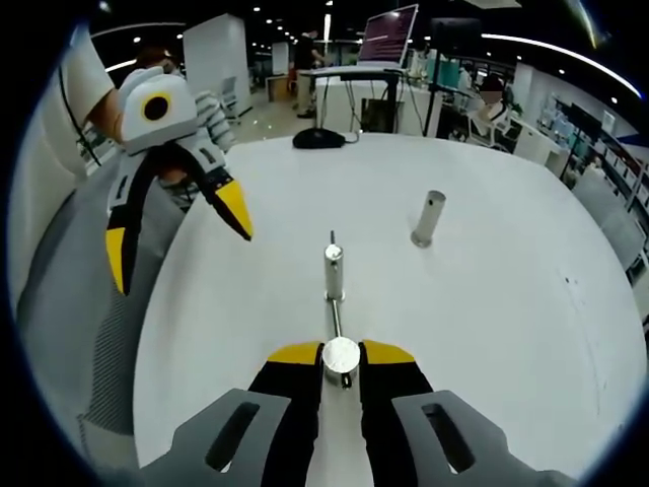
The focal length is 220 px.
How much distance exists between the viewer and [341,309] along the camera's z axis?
0.182 m

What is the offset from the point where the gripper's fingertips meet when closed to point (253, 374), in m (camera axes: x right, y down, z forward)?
(-0.070, 0.040, 0.015)

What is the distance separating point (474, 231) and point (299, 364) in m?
0.274

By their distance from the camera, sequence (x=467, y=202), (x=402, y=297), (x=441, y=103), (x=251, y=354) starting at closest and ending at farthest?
(x=251, y=354) < (x=402, y=297) < (x=467, y=202) < (x=441, y=103)

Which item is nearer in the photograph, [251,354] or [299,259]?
[251,354]

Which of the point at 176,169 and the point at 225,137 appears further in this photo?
the point at 225,137

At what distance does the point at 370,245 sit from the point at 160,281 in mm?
255

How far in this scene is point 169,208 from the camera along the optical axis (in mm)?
250

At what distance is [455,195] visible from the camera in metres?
0.306

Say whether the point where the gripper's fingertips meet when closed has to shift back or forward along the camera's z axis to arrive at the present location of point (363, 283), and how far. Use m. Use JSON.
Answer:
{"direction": "forward", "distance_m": 0.075}

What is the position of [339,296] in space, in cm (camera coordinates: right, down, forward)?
(0.3, 4.2, 18.1)

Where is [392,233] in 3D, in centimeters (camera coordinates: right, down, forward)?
(6.7, -1.6, 24.5)

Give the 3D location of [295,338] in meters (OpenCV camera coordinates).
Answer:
(-0.033, 0.075, 0.164)

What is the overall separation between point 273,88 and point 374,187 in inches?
203.92

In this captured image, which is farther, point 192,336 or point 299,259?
point 299,259

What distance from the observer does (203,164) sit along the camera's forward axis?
0.474 ft

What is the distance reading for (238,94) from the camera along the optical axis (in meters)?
2.933

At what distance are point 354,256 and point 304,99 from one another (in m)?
3.688

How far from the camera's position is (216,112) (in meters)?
0.523

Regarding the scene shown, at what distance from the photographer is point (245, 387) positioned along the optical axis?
0.435 feet

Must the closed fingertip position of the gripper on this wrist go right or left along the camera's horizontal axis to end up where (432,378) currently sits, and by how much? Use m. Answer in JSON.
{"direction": "right", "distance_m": 0.074}

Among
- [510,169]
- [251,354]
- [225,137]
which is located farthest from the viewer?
[225,137]

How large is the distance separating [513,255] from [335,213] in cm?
25.7

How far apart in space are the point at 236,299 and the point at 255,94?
578.5 cm

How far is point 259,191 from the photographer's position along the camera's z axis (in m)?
0.306

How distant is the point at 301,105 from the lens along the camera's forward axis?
9.800 feet

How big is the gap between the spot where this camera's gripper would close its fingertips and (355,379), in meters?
0.043
